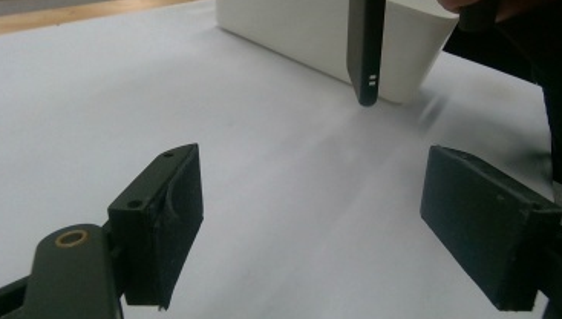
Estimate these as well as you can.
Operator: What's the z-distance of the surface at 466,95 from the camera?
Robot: I'd say 0.400 m.
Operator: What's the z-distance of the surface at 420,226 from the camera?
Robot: I'd say 0.224 m.
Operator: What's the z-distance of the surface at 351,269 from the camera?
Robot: I'd say 0.189 m.
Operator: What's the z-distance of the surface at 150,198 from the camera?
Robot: I'd say 0.070 m.
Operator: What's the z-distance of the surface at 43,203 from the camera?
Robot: I'd say 0.185 m.
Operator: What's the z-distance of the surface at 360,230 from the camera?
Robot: I'd say 0.213 m.
